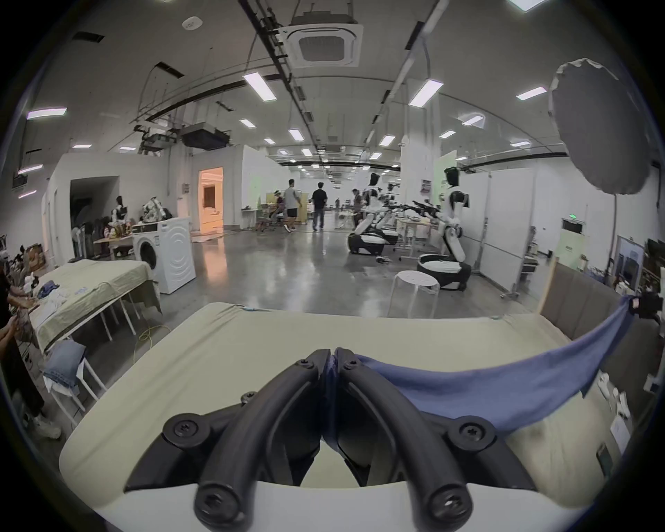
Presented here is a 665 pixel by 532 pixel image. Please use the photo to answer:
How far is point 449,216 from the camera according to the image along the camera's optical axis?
2085 millimetres

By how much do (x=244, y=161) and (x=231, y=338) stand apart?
7025mm

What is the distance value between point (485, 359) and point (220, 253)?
423.7 centimetres

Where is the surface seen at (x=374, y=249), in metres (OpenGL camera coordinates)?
(0.782, 0.335, -3.648)

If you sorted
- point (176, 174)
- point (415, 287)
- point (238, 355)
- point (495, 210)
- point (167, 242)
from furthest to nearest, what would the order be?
point (176, 174) > point (495, 210) > point (167, 242) > point (415, 287) > point (238, 355)

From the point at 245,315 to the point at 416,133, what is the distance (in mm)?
6458

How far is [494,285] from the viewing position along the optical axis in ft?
7.88

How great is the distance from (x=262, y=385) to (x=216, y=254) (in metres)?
3.85

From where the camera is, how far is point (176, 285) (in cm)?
186.3

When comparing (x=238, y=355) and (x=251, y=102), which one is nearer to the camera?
(x=238, y=355)

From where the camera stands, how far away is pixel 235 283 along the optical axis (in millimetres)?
2303

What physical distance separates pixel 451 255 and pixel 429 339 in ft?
6.92

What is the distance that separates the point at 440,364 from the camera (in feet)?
1.82

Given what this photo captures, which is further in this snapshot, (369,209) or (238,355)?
(369,209)

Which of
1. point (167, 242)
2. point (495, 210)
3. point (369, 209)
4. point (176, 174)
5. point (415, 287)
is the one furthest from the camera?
point (176, 174)

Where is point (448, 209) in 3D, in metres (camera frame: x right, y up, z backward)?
(1.428, 0.716, -2.098)

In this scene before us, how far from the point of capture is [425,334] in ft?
2.39

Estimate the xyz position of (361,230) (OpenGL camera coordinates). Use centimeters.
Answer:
(55.9, 70.3, -372.2)

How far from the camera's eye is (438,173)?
3.47 m

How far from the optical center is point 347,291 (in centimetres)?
226.2

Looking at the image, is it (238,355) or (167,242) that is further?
(167,242)

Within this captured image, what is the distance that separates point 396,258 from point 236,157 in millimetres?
6185

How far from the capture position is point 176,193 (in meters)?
5.09
